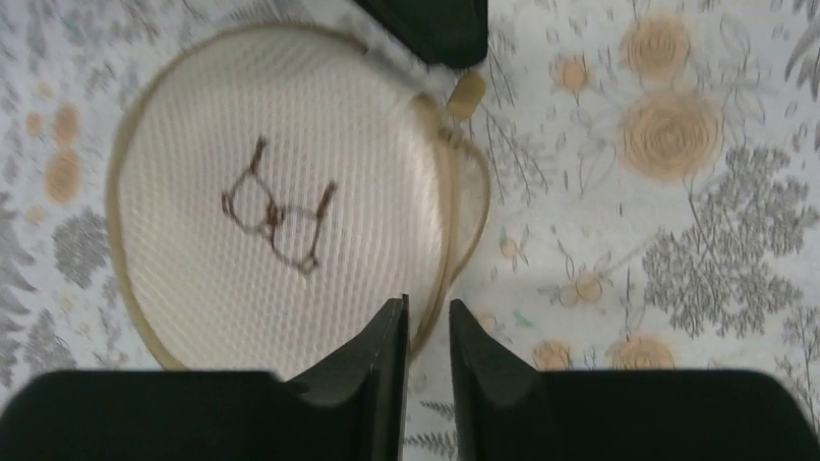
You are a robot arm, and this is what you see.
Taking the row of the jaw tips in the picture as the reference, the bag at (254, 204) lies above it.
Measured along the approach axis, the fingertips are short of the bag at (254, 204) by 1.8 in.
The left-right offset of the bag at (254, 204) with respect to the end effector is 2.8 in left.
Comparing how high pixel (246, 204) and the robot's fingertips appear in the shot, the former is higher.
